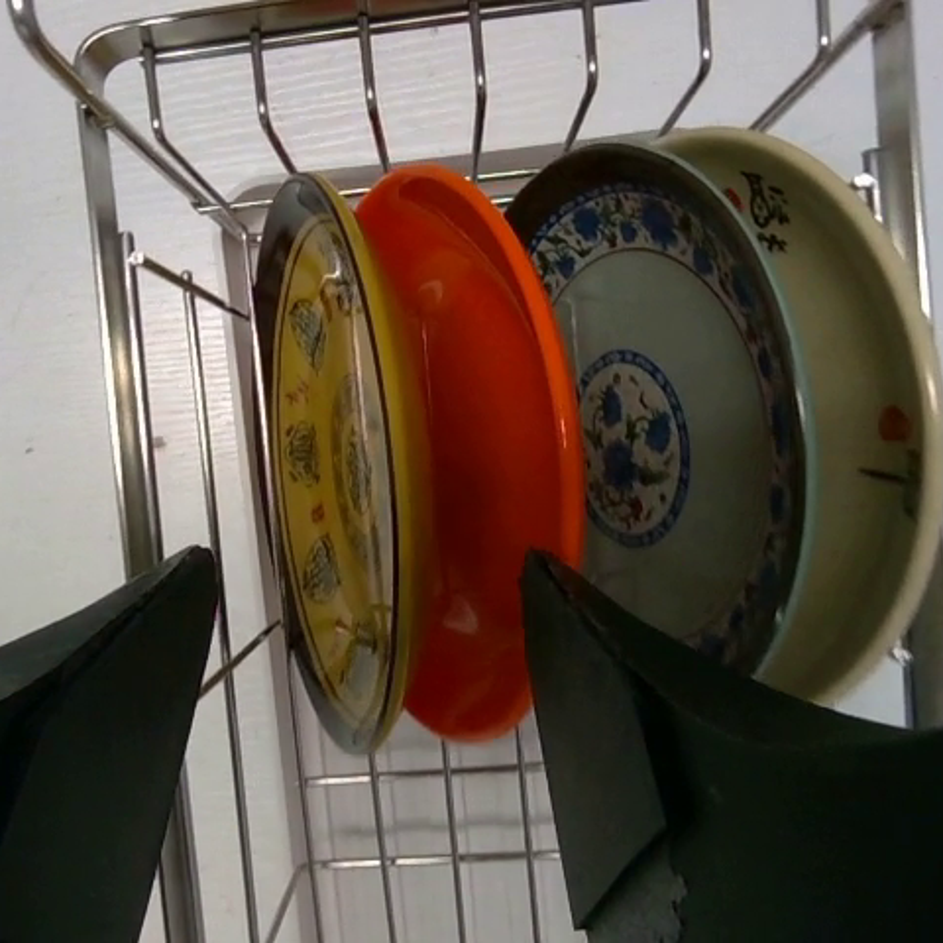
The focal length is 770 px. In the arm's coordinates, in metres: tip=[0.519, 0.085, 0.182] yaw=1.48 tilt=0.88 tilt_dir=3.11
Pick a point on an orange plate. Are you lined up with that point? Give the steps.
Orange plate: at (474, 309)
Going straight down, the gripper lands at: (417, 520)
Gap right in the image ≈ 0.020 m
Gap up in the image ≈ 0.056 m
Image right, in the arm's axes = (cos(yaw), sin(yaw)) = (cos(1.48), sin(1.48)) = (0.091, 0.996)
Image up, in the arm's axes = (-sin(yaw), cos(yaw)) = (-0.996, 0.091)
Move = gap right * image right + gap up * image up = 0.020 * (0.091, 0.996) + 0.056 * (-0.996, 0.091) = (-0.054, 0.025) m
New position = tip + move = (0.519, 0.085) + (-0.054, 0.025) = (0.465, 0.110) m
Length of the move = sqrt((-0.054)^2 + 0.025^2) = 0.060 m
Lined up (within 0.02 m)? 0.060 >= 0.02, so no
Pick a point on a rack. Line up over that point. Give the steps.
Rack: at (248, 34)
Going straight down, the gripper lands at: (417, 520)
Gap right in the image ≈ -0.031 m
Gap up in the image ≈ 0.117 m
Image right, in the arm's axes = (cos(yaw), sin(yaw)) = (cos(1.48), sin(1.48)) = (0.091, 0.996)
Image up, in the arm's axes = (-sin(yaw), cos(yaw)) = (-0.996, 0.091)
Move = gap right * image right + gap up * image up = -0.031 * (0.091, 0.996) + 0.117 * (-0.996, 0.091) = (-0.119, -0.020) m
New position = tip + move = (0.519, 0.085) + (-0.119, -0.020) = (0.400, 0.065) m
Length of the move = sqrt((-0.119)^2 + (-0.020)^2) = 0.121 m
Lined up before the move (within 0.02 m)? 0.121 >= 0.02, so no
